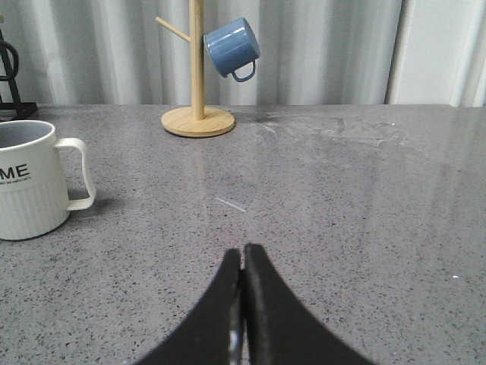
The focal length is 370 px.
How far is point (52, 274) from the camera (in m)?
0.312
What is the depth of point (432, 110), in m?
0.732
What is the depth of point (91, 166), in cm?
50.2
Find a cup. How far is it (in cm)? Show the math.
Position in the image: (36, 204)
Opposite edges: (47, 122), (47, 231)
Apparent span = 231 - 122 = 109 px
Actual span: about 10.5 cm
Distance = focal length * actual span / apparent span = 370 * 10.5 / 109 = 35.6 cm
